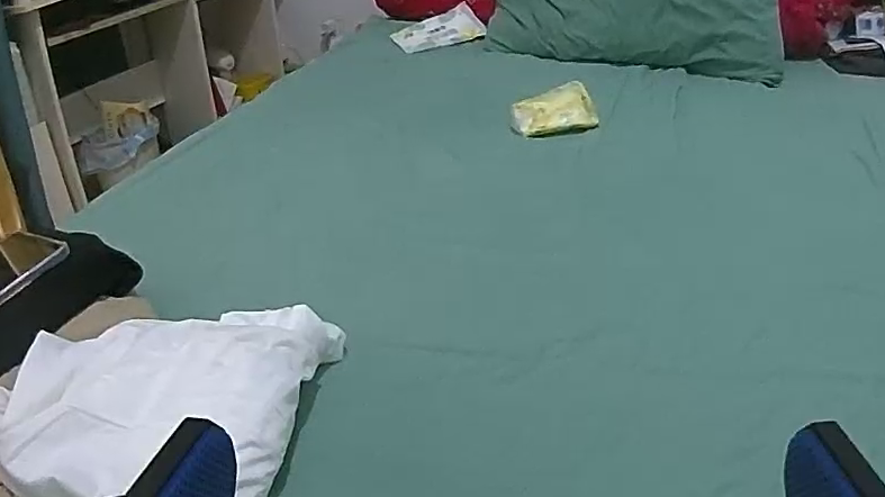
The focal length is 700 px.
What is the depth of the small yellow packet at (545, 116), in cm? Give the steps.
Real size ≈ 12.3 cm
Edges: (511, 128), (593, 101)
Apparent size = √((593 − 511)² + (128 − 101)²) = 86 px
Distance = focal length × real size / apparent size = 700 × 12.3 / 86 = 100.1 cm
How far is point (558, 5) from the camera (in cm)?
131.5
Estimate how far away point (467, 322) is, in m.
0.597
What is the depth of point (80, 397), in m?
0.437
